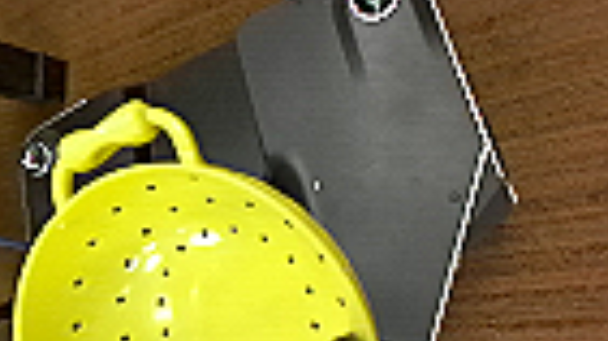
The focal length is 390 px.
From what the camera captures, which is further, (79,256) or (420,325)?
(420,325)

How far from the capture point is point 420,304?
371 millimetres

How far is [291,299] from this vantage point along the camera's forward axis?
0.473 ft

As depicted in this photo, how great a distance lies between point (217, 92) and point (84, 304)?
432 mm

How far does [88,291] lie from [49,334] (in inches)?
0.70

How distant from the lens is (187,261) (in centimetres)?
15.5

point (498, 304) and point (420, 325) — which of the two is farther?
point (498, 304)

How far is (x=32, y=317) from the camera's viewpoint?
0.130 metres

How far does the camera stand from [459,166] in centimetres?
37.8

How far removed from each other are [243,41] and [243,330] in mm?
412

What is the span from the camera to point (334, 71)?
0.440 metres

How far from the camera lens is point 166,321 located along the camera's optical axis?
0.493ft

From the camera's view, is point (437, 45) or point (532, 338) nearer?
point (437, 45)

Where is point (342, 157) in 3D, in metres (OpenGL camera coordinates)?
(0.042, 0.014, -0.425)

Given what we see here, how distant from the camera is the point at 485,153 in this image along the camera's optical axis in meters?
0.374

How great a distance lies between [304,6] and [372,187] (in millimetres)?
228

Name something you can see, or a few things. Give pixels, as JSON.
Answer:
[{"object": "loop handle", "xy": [140, 123]}]

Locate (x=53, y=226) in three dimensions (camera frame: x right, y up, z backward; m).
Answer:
(-0.083, -0.019, -0.128)
